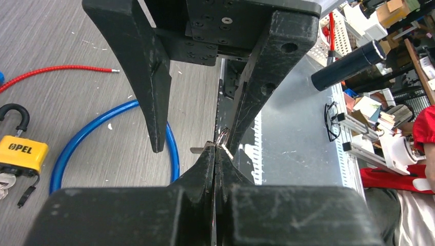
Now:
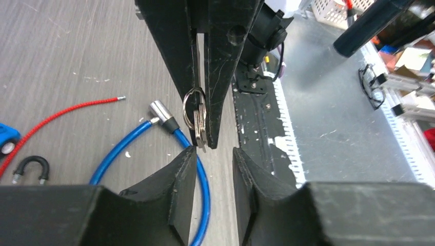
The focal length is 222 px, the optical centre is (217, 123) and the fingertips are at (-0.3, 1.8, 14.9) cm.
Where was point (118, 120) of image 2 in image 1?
[107, 91]
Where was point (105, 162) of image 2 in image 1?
[87, 129]
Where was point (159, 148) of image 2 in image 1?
[141, 128]
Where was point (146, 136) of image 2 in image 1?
[131, 113]
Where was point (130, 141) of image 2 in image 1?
[115, 115]
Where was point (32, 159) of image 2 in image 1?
[14, 107]
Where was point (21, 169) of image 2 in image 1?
[2, 115]
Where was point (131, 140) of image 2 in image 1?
[116, 113]
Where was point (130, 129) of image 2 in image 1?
[117, 103]
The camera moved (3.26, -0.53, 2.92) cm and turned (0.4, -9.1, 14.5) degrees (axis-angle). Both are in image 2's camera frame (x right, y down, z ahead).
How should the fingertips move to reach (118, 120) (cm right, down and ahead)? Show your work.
Match in image 1: (107, 91)
Lens distortion: small
Corrected for the turn = (107, 91) rotated by (-0.4, 9.1, -14.5) degrees = (144, 117)
Parallax in x = 144 − 118 = 26 px
Pixels from centre = 144 − 217 = -73 px
Depth = (focal length × move right − pixels from centre × move ahead) / parallax = (222 × 3.26 − (-73) × 2.92) / 26 = (723.72 − (-213.16)) / 26 = 936.88 / 26 = 36.0 cm
Right of the camera ≈ -16.2 cm
Down from the camera ≈ -0.6 cm
Offset = (right, down, depth) − fingertips = (-16.2, -0.6, 36.0) − (-0.3, 1.8, 14.9) = (-15.9, -2.4, 21.1) cm
Is that point where the fingertips would close? no
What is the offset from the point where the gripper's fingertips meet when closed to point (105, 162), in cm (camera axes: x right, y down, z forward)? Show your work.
Match in image 1: (87, 129)
Lens distortion: small
Corrected for the turn = (87, 129) rotated by (-0.4, 9.1, -14.5) degrees = (136, 156)
Parallax in x = 136 − 105 = 31 px
Pixels from centre = 136 − 217 = -81 px
Depth = (focal length × move right − pixels from centre × move ahead) / parallax = (222 × 3.26 − (-81) × 2.92) / 31 = (723.72 − (-236.52)) / 31 = 960.24 / 31 = 31.0 cm
Right of the camera = (x − centre x) × depth / focal length = (105 − 217) × 31.0 / 222 = -15.6 cm
Down from the camera = (y − centre y) × depth / focal length = (162 − 123) × 31.0 / 222 = 5.4 cm
Offset = (right, down, depth) − fingertips = (-15.6, 5.4, 31.0) − (-0.3, 1.8, 14.9) = (-15.3, 3.6, 16.1) cm
Is that point where the fingertips would close? no
